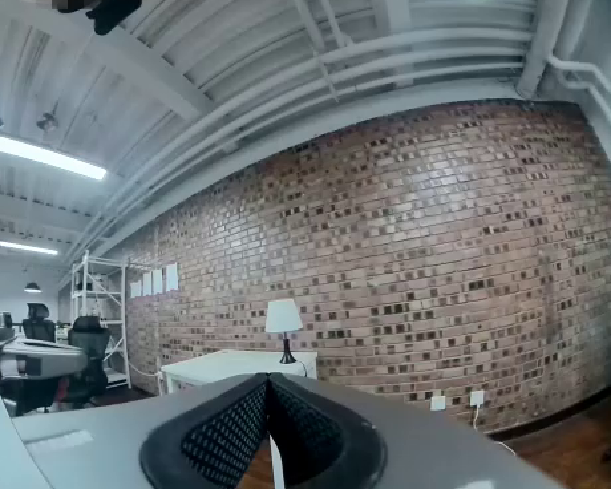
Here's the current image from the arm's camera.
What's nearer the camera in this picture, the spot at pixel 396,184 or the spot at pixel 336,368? the spot at pixel 336,368
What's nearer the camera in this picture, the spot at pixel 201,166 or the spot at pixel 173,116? the spot at pixel 173,116
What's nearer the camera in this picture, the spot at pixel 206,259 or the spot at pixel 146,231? the spot at pixel 206,259
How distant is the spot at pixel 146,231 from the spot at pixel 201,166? around 4.1 feet
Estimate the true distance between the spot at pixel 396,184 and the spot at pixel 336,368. around 4.2 feet
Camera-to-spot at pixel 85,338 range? around 3.7 feet
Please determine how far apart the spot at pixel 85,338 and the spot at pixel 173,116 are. around 8.1 feet
